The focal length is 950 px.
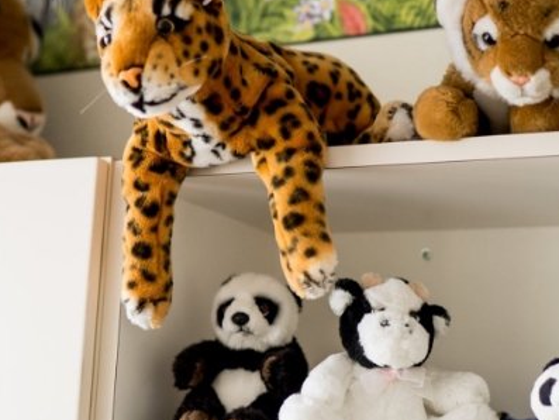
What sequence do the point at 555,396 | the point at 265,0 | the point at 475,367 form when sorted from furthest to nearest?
the point at 265,0 → the point at 475,367 → the point at 555,396

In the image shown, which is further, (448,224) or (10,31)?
(10,31)

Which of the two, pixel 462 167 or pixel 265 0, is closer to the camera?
pixel 462 167

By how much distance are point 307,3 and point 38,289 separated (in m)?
0.65

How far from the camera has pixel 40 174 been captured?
3.73 ft

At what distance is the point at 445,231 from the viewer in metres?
1.32

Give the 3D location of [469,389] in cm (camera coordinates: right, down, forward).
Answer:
(20, 19, 104)

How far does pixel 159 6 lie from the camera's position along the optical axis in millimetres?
935

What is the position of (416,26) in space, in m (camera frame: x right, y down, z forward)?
(0.20, -0.27, 1.40)

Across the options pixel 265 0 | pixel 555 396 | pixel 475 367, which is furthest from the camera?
pixel 265 0

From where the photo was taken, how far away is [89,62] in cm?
164

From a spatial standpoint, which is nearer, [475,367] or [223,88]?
[223,88]

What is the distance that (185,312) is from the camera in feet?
3.95

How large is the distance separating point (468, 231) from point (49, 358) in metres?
0.58

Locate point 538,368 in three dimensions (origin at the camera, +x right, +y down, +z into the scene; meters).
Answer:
(0.33, 0.20, 1.25)

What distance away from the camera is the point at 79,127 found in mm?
1608

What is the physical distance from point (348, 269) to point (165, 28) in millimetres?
546

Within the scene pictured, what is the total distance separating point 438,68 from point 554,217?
0.95ft

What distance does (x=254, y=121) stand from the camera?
102 cm

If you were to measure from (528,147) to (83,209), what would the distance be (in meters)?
0.50

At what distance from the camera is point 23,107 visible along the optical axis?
1.52 m

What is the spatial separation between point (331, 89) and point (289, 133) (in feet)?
0.52

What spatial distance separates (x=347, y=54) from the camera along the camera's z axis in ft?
4.72
